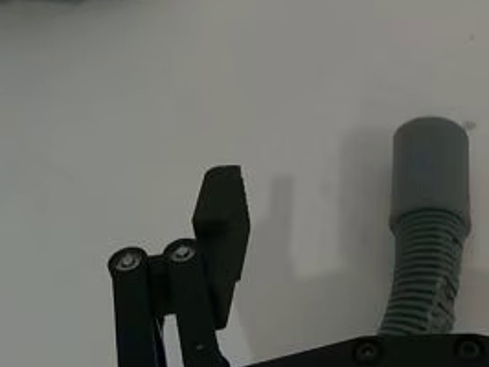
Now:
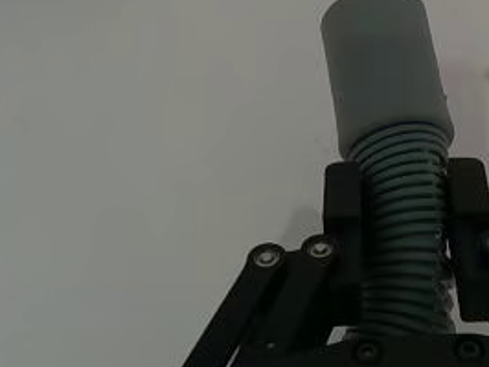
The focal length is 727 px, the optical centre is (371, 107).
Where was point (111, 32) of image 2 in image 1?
[165, 169]
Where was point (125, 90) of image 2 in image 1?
[178, 218]
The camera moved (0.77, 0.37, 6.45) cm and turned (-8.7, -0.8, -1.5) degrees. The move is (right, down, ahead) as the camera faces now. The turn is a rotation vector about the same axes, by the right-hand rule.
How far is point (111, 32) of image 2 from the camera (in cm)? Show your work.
Match in image 1: (165, 169)
Lens distortion: small
Corrected for the turn = (165, 169) rotated by (8.7, 0.8, 1.5) degrees = (176, 53)
Shift in x = 176 − 111 = 65 px
Pixels from centre = 176 − 371 = -195 px
Depth = (focal length × move right − pixels from centre × move ahead) / shift = (727 × 0.77 − (-195) × 6.45) / 65 = (559.79 − (-1257.75)) / 65 = 1817.54 / 65 = 28.0 cm
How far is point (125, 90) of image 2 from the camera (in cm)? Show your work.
Match in image 1: (178, 218)
Lens distortion: small
Corrected for the turn = (178, 218) rotated by (8.7, 0.8, 1.5) degrees = (190, 102)
Shift in x = 190 − 125 = 65 px
Pixels from centre = 190 − 371 = -181 px
Depth = (focal length × move right − pixels from centre × move ahead) / shift = (727 × 0.77 − (-181) × 6.45) / 65 = (559.79 − (-1167.45)) / 65 = 1727.24 / 65 = 26.6 cm
